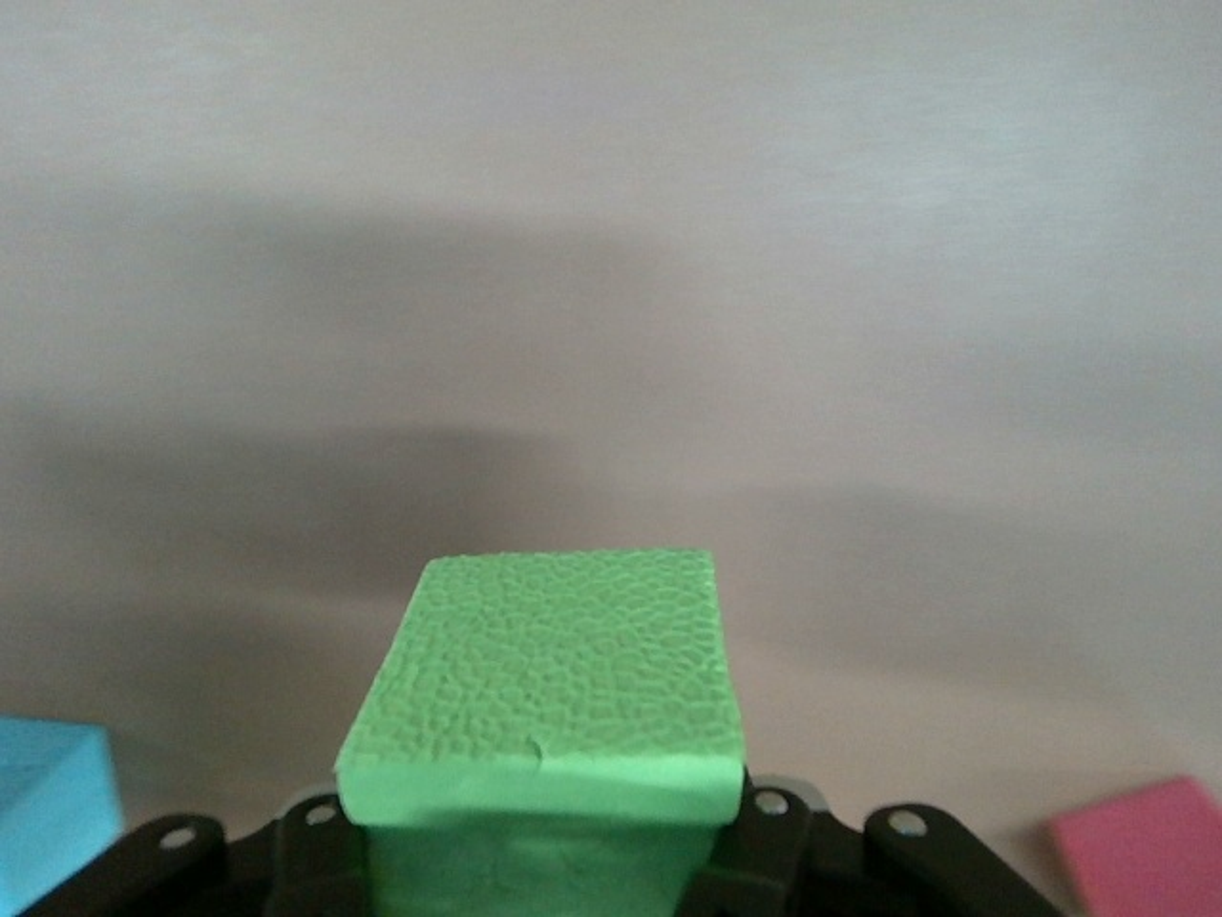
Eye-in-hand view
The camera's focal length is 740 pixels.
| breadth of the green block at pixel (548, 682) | 6 cm |
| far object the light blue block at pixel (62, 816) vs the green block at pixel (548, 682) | the light blue block |
